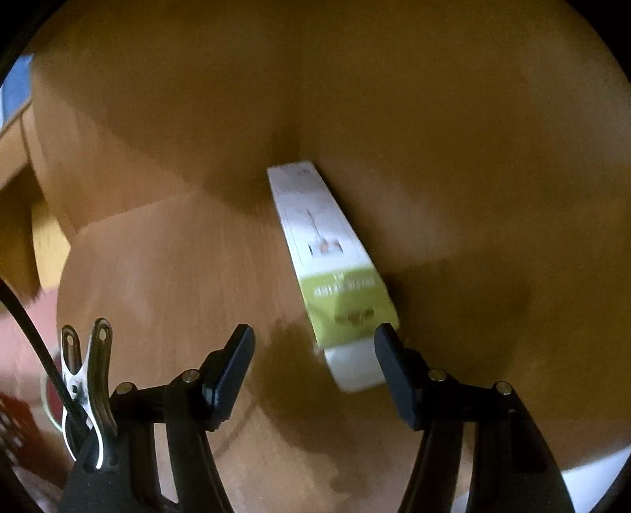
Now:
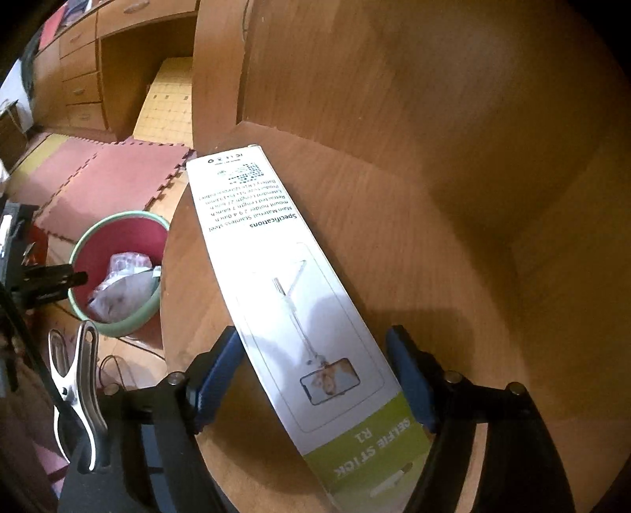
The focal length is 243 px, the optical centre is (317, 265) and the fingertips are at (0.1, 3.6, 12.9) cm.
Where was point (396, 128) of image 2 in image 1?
[147, 164]
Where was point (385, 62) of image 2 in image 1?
[113, 135]
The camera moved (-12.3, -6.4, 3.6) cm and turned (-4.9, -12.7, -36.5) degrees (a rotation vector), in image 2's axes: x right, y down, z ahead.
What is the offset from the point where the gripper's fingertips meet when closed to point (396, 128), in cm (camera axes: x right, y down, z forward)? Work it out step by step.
Match in image 1: (147, 164)
Lens distortion: too large to triangulate
Estimated depth ≈ 23.4 cm
Right of the camera ≈ 8.9 cm
Down from the camera ≈ -15.6 cm
Offset = (right, down, depth) − fingertips = (8.9, -15.6, 23.4) − (0.1, 3.6, 12.9) = (8.8, -19.2, 10.5) cm
Would the fingertips close on that exact spot? no
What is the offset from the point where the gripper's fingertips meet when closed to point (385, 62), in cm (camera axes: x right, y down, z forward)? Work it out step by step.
Match in image 1: (113, 135)
Lens distortion: too large to triangulate
Estimated depth ≈ 17.7 cm
Right of the camera ≈ 6.9 cm
Down from the camera ≈ -20.8 cm
Offset = (right, down, depth) − fingertips = (6.9, -20.8, 17.7) − (0.1, 3.6, 12.9) = (6.8, -24.4, 4.8) cm
Would the fingertips close on that exact spot? no
